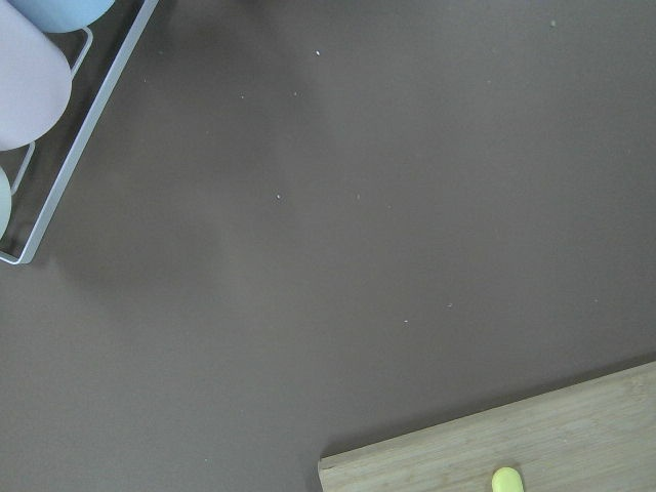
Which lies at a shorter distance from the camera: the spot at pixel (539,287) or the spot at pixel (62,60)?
the spot at pixel (62,60)
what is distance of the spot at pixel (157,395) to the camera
approximately 14.0 inches
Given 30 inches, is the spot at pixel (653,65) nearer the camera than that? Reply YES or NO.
YES
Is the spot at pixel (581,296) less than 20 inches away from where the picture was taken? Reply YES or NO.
YES
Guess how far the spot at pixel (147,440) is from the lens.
approximately 14.0 inches
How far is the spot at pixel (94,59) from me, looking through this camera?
approximately 13.6 inches
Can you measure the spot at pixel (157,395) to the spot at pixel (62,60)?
approximately 9.2 inches
